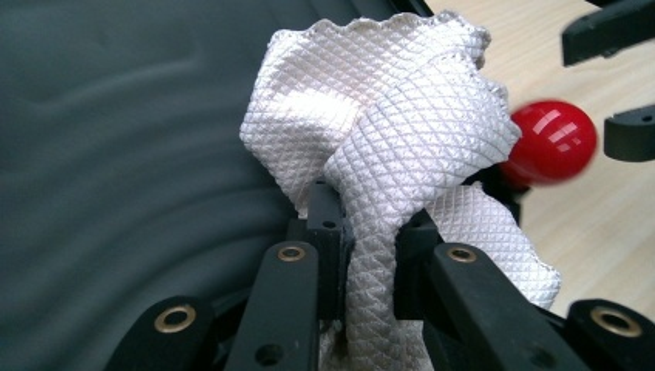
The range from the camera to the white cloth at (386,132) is 0.09 meters.
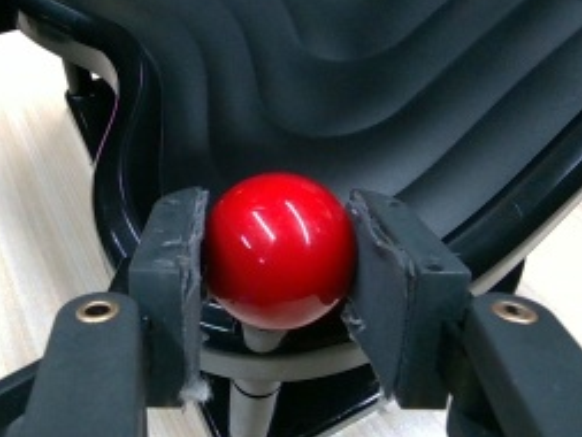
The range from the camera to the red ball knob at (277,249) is 0.08 meters.
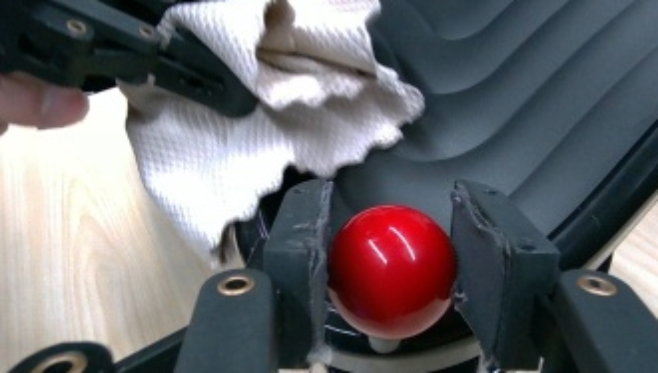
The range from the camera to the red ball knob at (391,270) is 0.08 meters.
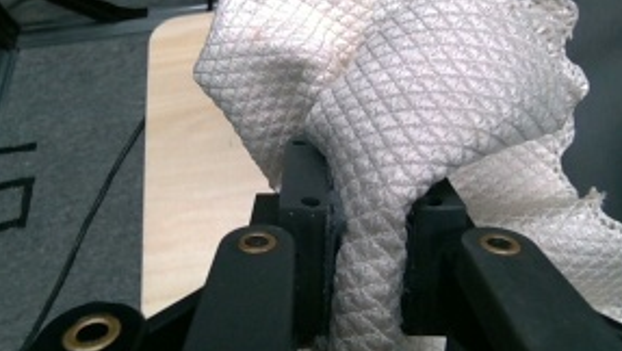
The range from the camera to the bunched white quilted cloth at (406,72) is 0.09 meters.
